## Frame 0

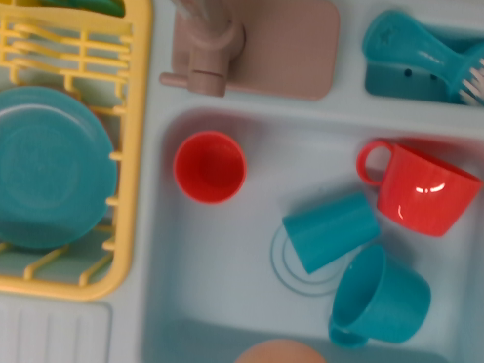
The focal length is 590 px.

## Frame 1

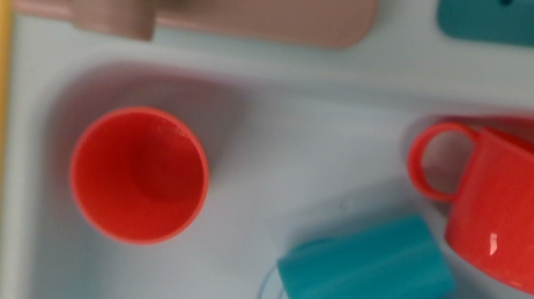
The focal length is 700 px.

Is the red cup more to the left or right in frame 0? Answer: Right
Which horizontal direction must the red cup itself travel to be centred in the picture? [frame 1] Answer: Right
